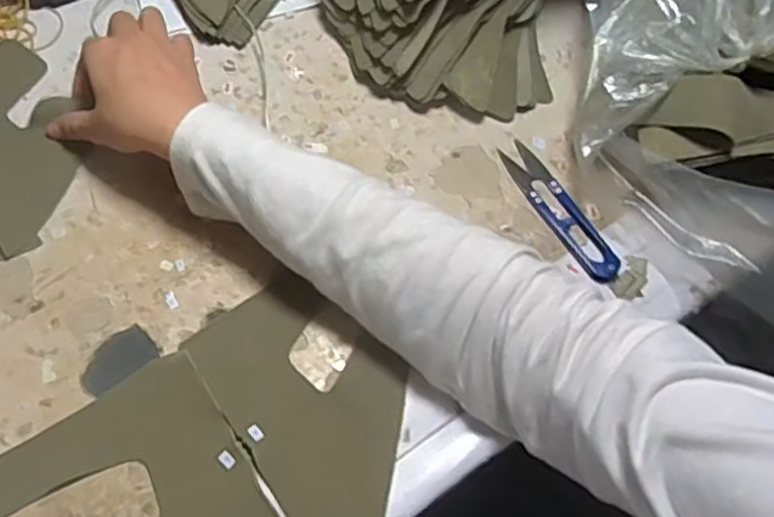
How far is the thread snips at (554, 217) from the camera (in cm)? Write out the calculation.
Edges: (500, 149), (608, 284)
Real size ~ 10.8 cm
Size in pixels = sqrt((608 - 500)**2 + (284 - 149)**2) = 173 px
Focal length ~ 680 px
Distance = focal length * real size / size in pixels = 680 * 10.8 / 173 = 42.5 cm
